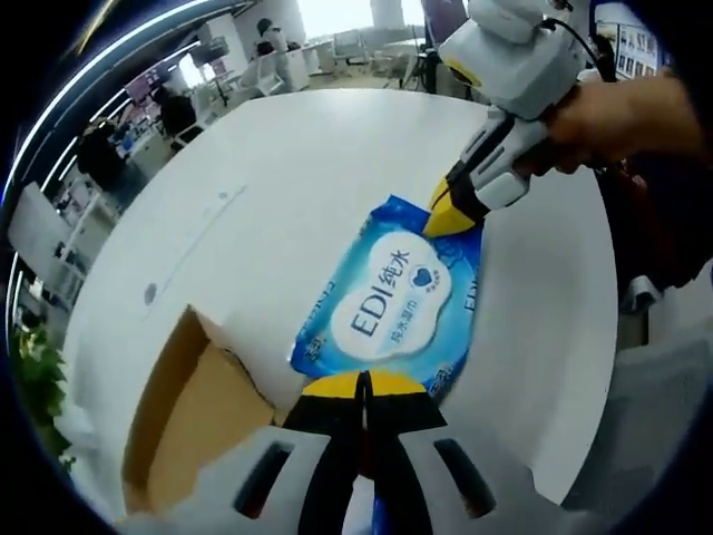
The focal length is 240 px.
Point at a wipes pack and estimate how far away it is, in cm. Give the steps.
Pixel: (396, 301)
Opposite edges: (329, 278), (472, 330)
Apparent size = √((472 - 329)² + (330 - 278)²) = 152 px
True size ≈ 11.7 cm
Depth = focal length · true size / apparent size = 240 · 11.7 / 152 = 18.5 cm
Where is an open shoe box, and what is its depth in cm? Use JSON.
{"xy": [189, 412], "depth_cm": 14.9}
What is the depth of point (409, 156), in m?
0.31
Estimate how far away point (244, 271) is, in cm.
24.8
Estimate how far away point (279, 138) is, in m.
0.42
